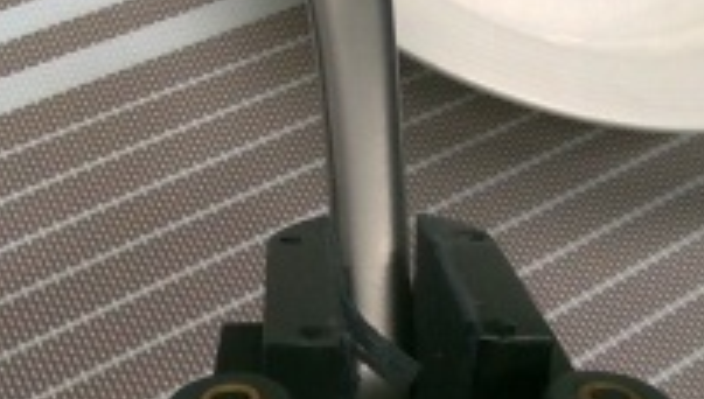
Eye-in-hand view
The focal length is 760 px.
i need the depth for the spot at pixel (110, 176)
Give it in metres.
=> approximately 0.192 m
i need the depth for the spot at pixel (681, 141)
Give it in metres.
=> approximately 0.222 m
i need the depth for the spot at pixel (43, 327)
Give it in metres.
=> approximately 0.170 m
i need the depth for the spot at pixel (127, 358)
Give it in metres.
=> approximately 0.169 m
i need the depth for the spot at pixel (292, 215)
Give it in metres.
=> approximately 0.194 m
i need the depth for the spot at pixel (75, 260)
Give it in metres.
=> approximately 0.179 m
